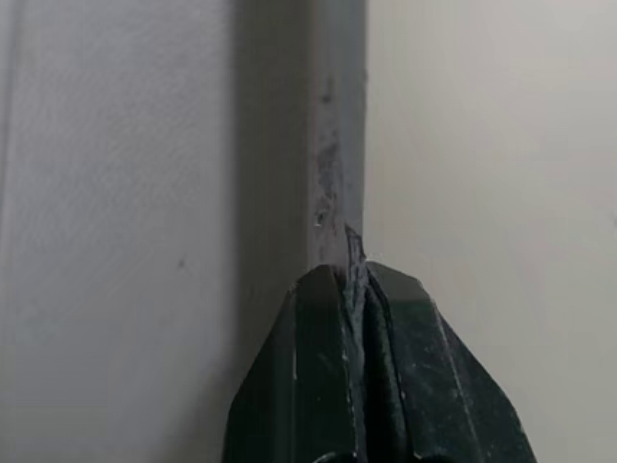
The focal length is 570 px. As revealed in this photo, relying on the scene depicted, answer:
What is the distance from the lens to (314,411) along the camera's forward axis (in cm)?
6.2

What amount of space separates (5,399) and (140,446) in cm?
2.6

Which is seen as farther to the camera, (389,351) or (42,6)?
(42,6)

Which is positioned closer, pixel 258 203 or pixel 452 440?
pixel 452 440

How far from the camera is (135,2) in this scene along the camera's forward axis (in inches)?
4.60

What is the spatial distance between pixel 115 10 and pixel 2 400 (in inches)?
3.13

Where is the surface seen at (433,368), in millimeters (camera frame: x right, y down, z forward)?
(15, 16, 67)

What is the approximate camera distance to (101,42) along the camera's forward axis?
0.115 metres

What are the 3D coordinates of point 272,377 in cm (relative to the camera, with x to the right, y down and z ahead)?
(-0.4, 1.7, 6.7)

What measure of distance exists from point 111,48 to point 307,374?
8.3 centimetres

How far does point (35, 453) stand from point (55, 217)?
1.67 inches

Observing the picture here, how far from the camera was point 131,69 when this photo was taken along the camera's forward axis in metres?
0.114

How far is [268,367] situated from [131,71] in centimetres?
7.4

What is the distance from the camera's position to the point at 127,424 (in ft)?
0.323

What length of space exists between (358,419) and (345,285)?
0.070ft

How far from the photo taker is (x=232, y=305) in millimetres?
104

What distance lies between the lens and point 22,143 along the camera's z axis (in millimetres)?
110

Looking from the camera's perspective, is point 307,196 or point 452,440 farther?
point 307,196

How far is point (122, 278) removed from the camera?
4.14 inches

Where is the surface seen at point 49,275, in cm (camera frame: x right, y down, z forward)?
(-4.8, 0.8, 10.5)

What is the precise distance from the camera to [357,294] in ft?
0.256
